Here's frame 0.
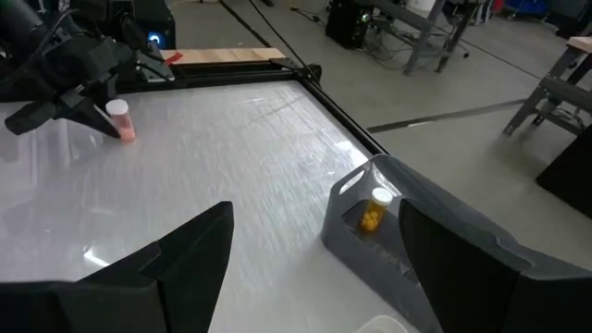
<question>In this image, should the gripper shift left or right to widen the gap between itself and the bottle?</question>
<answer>Right.</answer>
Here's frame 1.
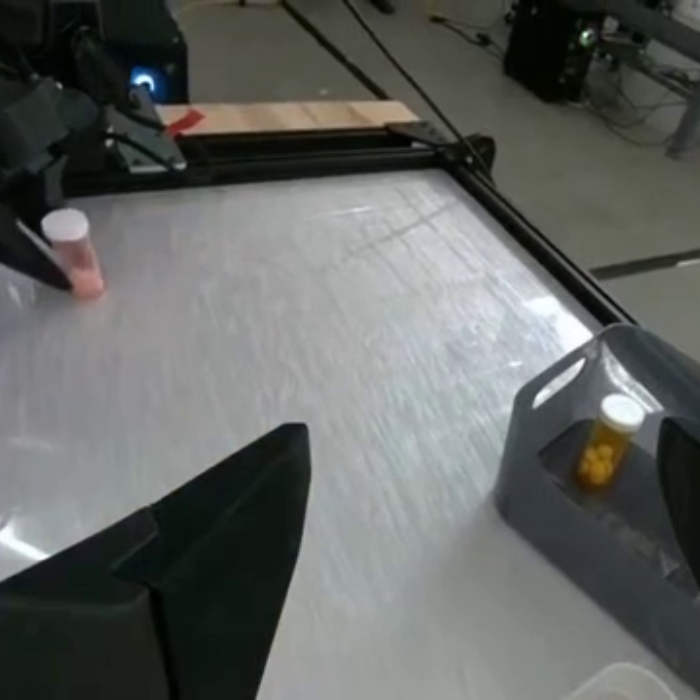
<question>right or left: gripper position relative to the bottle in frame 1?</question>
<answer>Right.</answer>
